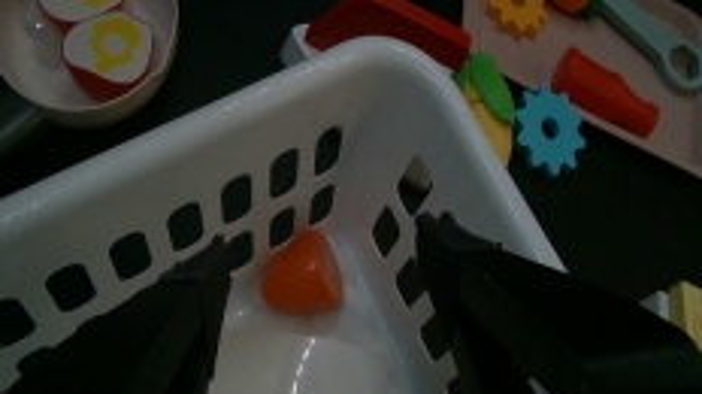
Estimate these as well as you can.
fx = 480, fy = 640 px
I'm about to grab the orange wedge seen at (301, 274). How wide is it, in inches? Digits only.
1.7
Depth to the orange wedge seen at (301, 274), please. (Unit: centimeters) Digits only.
26.3
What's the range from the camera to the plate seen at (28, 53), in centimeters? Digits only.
30.8
